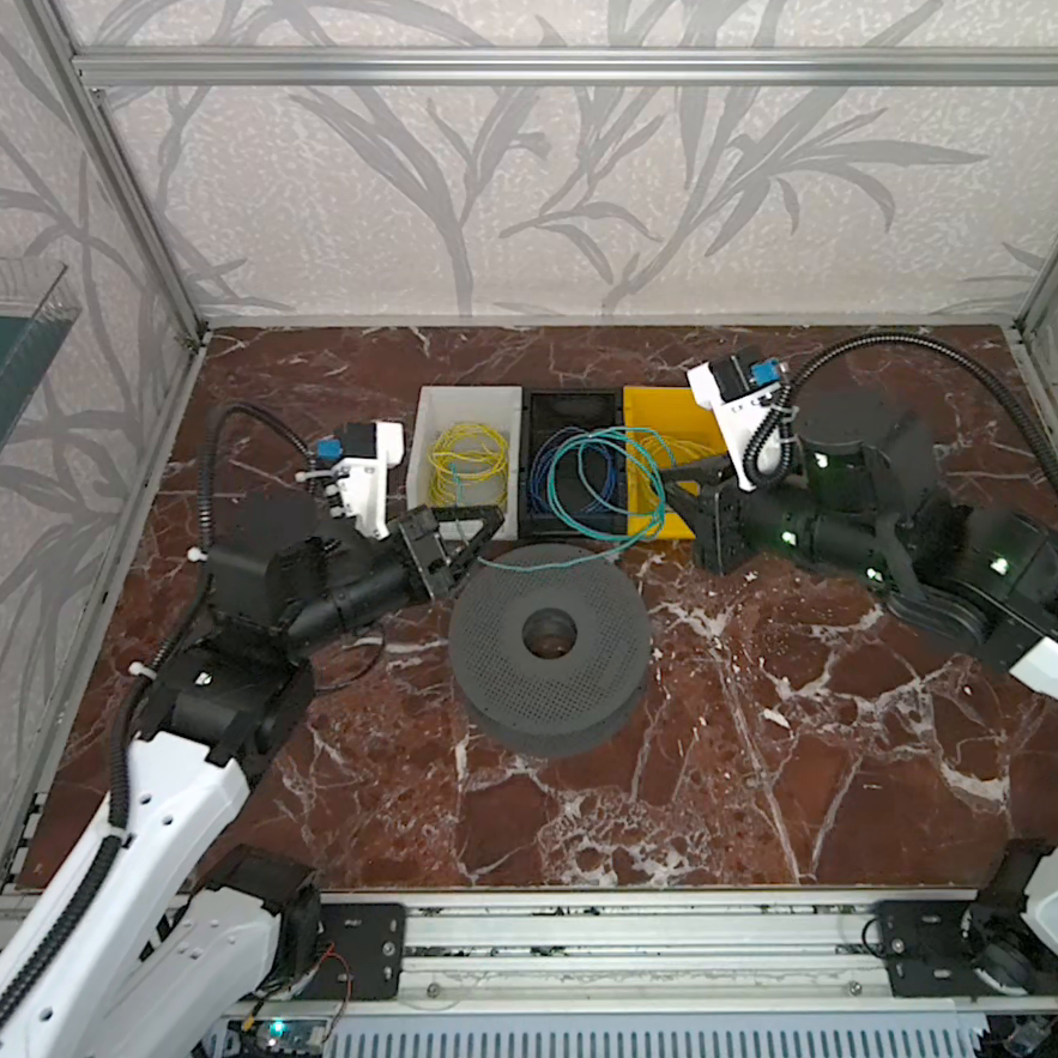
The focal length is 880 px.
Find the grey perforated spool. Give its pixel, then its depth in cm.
(550, 645), 92.7 cm
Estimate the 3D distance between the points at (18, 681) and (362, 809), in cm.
39.1
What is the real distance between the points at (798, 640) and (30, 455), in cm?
83.5
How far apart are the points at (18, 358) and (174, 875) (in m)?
0.428
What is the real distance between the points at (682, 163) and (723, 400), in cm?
57.8
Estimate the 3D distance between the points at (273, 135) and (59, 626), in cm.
60.9
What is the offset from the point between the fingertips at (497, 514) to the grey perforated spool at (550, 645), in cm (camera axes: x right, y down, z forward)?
3.7, 16.5, 21.2
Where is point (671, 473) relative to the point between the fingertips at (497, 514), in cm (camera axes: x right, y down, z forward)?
13.5, -3.7, -5.2
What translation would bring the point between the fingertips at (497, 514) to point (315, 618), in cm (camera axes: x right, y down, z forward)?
-11.4, 5.6, -11.7
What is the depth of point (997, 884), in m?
0.672
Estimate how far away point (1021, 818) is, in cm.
82.7
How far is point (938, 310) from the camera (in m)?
1.280
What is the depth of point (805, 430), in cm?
50.5
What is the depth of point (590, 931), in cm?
77.4
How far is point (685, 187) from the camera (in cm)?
111.9
